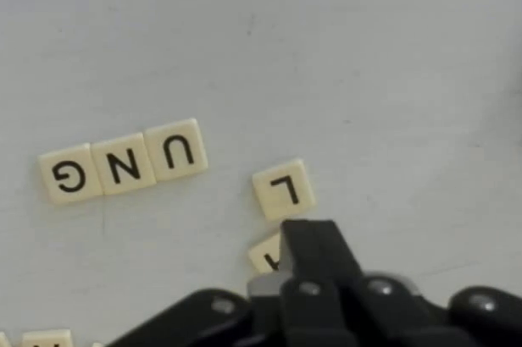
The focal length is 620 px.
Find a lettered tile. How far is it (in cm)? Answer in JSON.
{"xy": [119, 154], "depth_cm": 21.3}
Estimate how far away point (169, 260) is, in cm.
23.1
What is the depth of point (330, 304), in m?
0.122
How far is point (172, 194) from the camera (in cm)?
22.1
